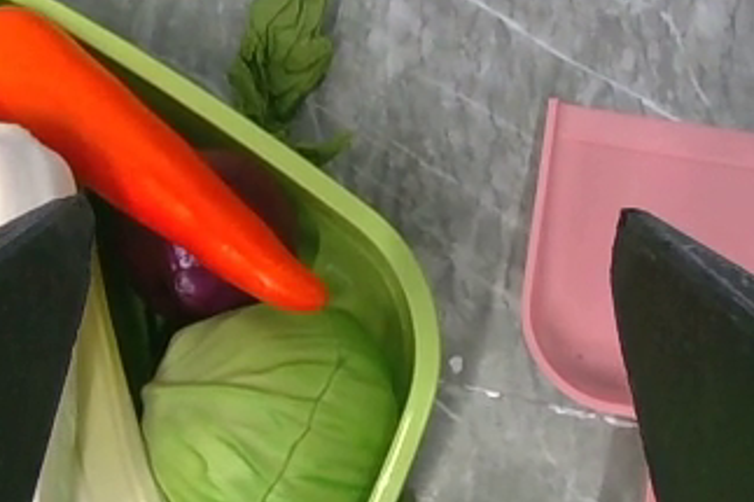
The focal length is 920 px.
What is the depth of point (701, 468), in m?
0.10
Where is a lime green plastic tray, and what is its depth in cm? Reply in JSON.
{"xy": [386, 258], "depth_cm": 32.5}
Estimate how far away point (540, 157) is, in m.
0.40
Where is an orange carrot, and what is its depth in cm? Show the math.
Pixel: (122, 148)
Edge pixels: (115, 205), (169, 129)
Apparent size = sqrt((169 - 115)^2 + (205 - 129)^2) = 93 px
True size ≈ 3.3 cm
Depth = focal length * true size / apparent size = 920 * 3.3 / 93 = 32.6 cm
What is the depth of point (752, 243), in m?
0.38
